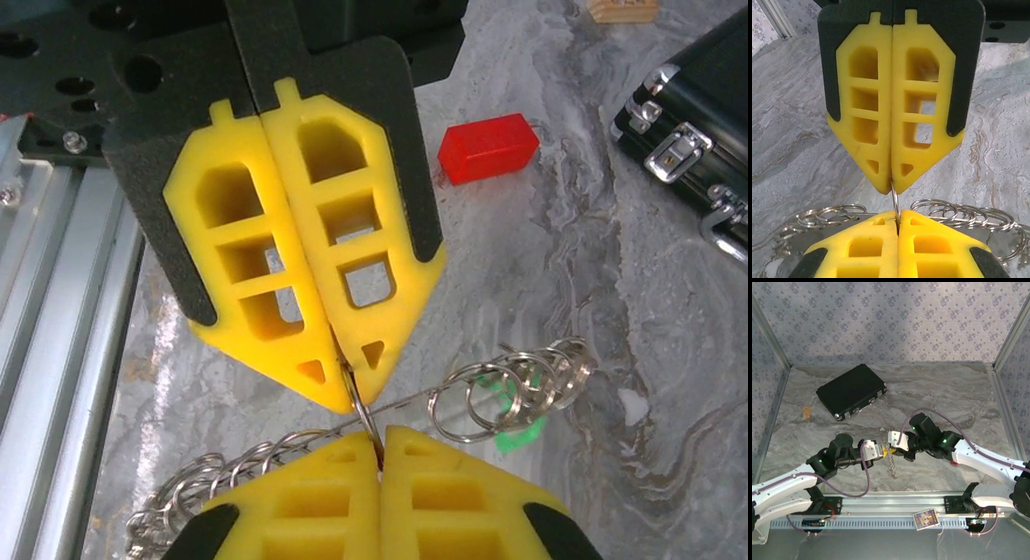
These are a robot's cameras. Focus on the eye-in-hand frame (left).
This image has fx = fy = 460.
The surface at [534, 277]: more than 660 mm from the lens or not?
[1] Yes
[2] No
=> 2
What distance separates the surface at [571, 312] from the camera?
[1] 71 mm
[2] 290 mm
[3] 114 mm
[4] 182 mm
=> 2
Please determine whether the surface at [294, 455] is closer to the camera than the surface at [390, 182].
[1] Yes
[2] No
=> 2
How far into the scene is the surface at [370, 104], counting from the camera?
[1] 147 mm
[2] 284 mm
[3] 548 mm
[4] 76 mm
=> 4
